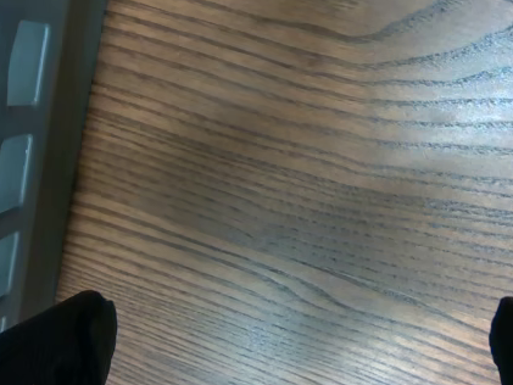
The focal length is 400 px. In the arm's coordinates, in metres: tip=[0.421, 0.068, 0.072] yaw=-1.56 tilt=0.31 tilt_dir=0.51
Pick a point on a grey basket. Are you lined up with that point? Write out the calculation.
Grey basket: pixel (5, 10)
Spot straight below the gripper: (324, 221)
Gap right in the picture ≈ -0.083 m
Gap up in the picture ≈ 0.074 m
Picture right, in the arm's axes = (cos(yaw), sin(yaw)) = (cos(-1.56), sin(-1.56)) = (0.011, -1.000)
Picture up, in the arm's axes = (-sin(yaw), cos(yaw)) = (1.000, 0.011)
Move = gap right × picture right + gap up × picture up = -0.083 × (0.011, -1.000) + 0.074 × (1.000, 0.011) = (0.073, 0.084) m
New position = tip + move = (0.421, 0.068) + (0.073, 0.084) = (0.494, 0.152) m
Length of the move = √(0.073² + 0.084²) = 0.111 m
Lined up (within 0.02 m)? 0.111 ≥ 0.02, so no
